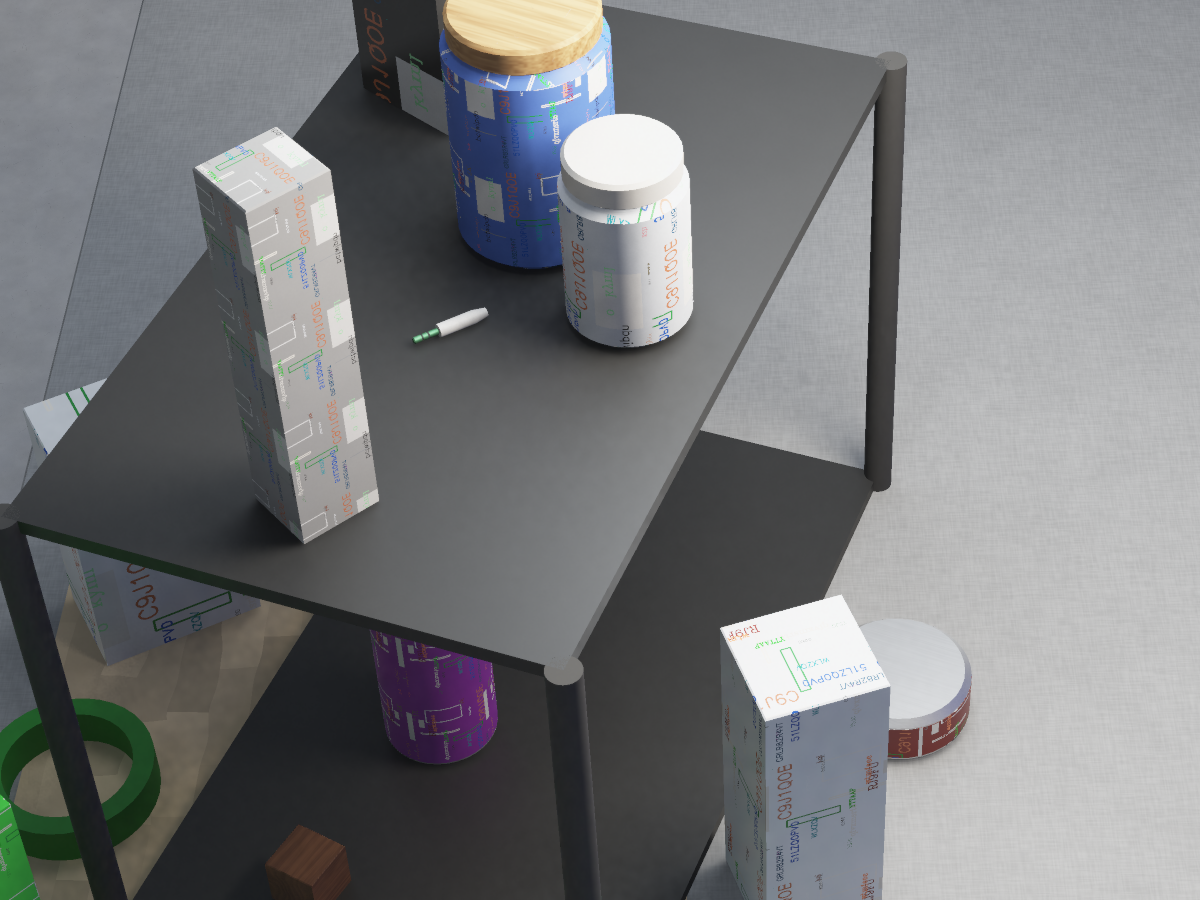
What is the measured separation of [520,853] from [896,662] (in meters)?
0.245

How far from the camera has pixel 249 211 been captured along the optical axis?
1112 millimetres

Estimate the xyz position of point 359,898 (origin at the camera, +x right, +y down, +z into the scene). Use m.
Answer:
(-0.133, 0.248, 1.497)

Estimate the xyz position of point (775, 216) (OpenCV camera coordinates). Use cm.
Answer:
(9.1, -12.1, 140.3)

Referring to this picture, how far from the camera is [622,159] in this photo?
1276 mm

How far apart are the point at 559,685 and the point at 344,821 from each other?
0.395 meters

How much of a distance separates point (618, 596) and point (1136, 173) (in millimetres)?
550

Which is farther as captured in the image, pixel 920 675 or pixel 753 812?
pixel 920 675

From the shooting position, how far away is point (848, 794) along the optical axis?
1398 mm

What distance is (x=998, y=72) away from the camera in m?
2.031

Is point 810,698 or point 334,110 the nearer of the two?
point 810,698

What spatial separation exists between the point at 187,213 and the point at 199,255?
0.164ft

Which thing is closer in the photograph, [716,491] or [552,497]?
[552,497]

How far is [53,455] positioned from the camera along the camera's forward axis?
129.9cm

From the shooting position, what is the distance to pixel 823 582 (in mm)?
1652

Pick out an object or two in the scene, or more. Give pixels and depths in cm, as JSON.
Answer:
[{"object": "cube", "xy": [308, 867], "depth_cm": 147.5}, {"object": "plug", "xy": [453, 324], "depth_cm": 134.5}]

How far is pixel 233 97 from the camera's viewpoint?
2054 millimetres

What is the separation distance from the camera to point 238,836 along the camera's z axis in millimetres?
1532
